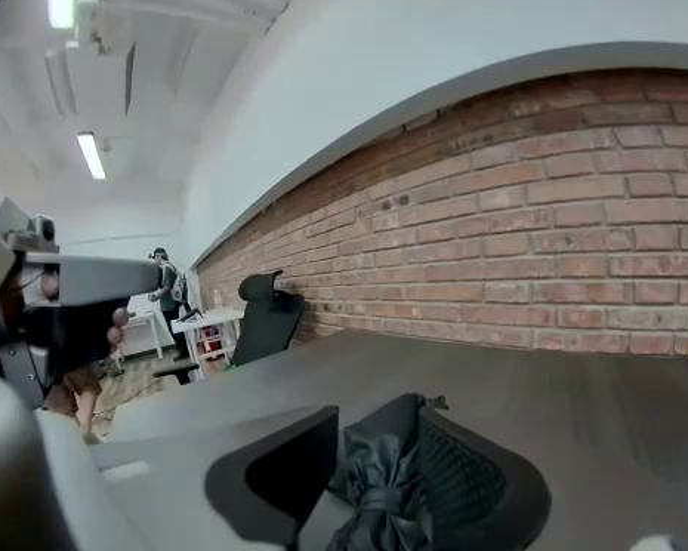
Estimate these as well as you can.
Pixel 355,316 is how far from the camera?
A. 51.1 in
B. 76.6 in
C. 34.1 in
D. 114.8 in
C. 34.1 in
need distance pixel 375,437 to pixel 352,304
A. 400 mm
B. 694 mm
B. 694 mm
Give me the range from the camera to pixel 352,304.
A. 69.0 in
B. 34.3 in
B. 34.3 in
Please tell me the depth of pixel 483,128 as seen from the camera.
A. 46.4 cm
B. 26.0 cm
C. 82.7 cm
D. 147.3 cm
A. 46.4 cm
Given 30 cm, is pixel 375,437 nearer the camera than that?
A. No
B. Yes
B. Yes
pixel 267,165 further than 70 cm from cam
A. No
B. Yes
B. Yes
